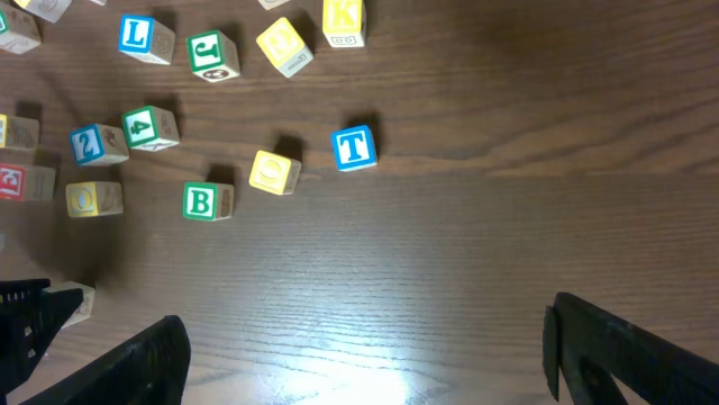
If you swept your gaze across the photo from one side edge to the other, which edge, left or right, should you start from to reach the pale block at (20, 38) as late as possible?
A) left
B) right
B)
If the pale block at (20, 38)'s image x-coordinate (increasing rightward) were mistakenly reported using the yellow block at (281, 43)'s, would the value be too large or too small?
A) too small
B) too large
B)
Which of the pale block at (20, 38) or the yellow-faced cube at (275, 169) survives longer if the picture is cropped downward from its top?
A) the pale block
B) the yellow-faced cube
B)
